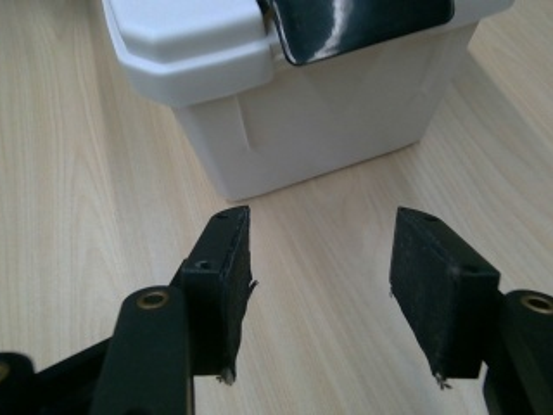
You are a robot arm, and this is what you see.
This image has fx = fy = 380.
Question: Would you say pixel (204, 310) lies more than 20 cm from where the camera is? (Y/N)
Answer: N

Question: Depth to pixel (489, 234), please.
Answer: It's roughly 24.1 cm from the lens.

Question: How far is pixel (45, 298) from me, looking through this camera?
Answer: Around 24.1 cm.

